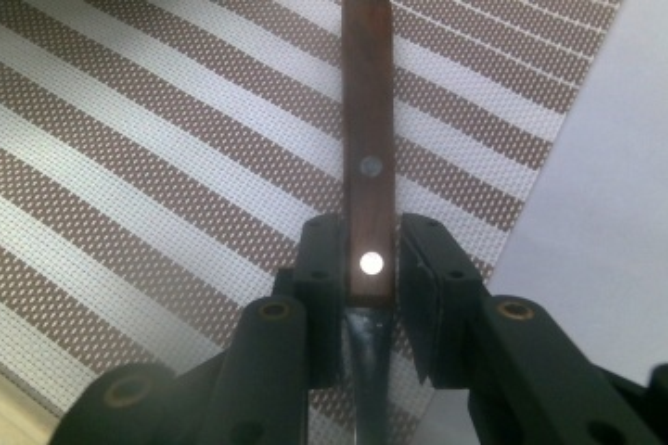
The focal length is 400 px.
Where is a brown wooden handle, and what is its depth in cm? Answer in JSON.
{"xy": [368, 63], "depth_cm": 10.8}
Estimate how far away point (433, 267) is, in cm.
7.1
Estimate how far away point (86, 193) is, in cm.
11.7
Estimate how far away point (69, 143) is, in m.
0.12
